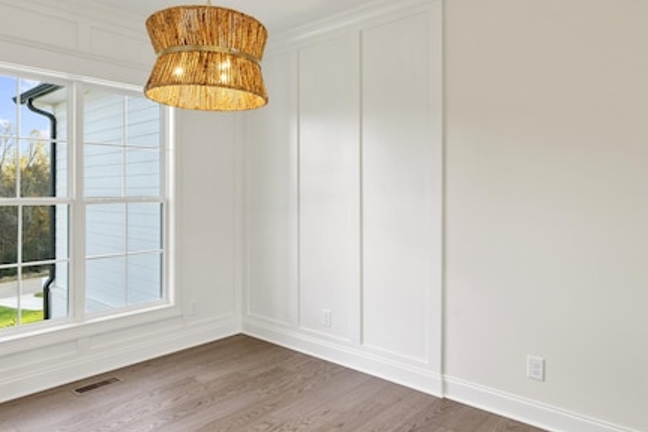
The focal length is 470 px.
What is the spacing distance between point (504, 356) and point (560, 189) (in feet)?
3.40

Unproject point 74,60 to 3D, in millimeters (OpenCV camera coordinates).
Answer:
(-1772, -1101, 3066)

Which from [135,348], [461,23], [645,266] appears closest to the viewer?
[645,266]

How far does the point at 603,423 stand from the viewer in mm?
2682

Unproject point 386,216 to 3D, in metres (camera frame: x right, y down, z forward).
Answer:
(0.43, 0.00, 3.41)

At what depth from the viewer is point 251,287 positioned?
4338mm

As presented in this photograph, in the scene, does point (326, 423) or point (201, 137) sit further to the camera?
point (201, 137)

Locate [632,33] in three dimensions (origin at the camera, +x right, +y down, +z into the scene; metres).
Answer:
(1.55, -0.93, 2.51)

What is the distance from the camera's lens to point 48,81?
304 centimetres

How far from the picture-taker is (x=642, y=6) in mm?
2475

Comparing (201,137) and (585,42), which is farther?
(201,137)

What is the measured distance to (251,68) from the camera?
189 centimetres

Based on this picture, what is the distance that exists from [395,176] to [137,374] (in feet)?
7.72

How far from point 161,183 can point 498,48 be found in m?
2.69

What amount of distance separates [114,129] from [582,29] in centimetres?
316

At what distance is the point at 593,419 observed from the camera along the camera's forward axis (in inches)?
107

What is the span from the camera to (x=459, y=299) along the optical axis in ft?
10.2

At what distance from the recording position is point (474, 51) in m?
2.99

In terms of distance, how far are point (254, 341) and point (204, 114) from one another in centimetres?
206

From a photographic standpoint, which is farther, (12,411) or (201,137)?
(201,137)

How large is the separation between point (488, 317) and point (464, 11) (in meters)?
1.92

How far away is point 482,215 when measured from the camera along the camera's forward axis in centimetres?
301

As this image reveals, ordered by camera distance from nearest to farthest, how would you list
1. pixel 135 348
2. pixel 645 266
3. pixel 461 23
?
pixel 645 266, pixel 461 23, pixel 135 348
